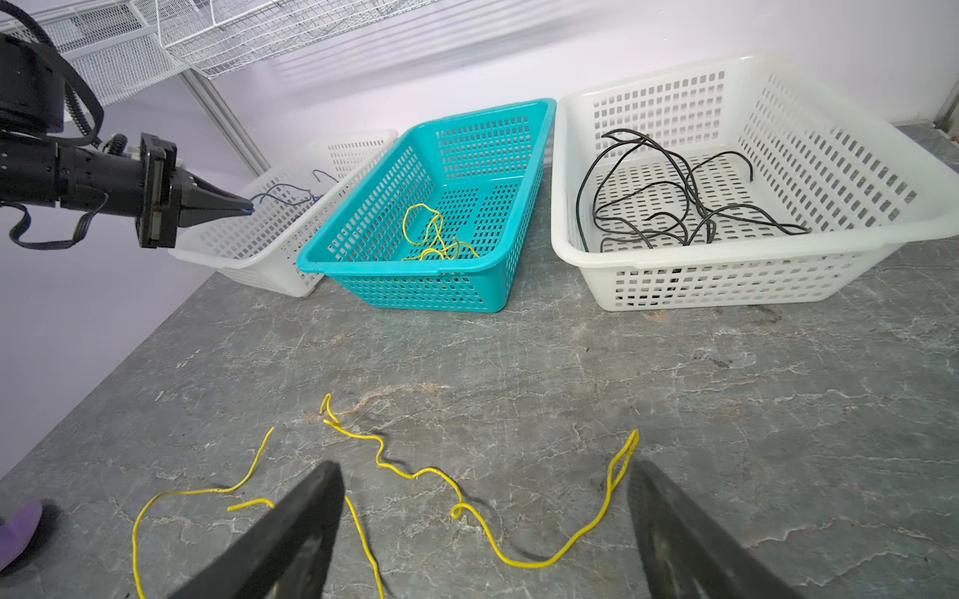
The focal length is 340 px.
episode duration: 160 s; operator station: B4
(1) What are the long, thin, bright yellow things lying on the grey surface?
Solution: pieces of cord or string
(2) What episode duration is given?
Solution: 160 s
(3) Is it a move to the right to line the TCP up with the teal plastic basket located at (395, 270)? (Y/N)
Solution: N.
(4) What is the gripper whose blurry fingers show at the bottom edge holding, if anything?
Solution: nothing
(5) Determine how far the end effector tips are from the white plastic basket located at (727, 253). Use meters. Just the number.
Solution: 0.225
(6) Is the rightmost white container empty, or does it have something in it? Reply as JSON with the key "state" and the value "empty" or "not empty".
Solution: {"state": "not empty"}
